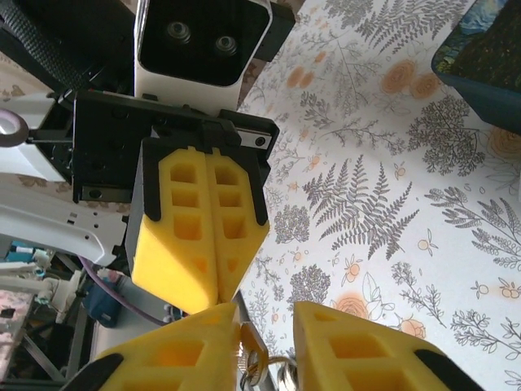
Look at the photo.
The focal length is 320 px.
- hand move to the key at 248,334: left 0.6 cm, down 1.2 cm, forward 0.4 cm
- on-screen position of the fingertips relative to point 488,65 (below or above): below
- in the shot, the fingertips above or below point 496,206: below
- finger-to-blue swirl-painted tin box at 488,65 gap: 19.2 cm
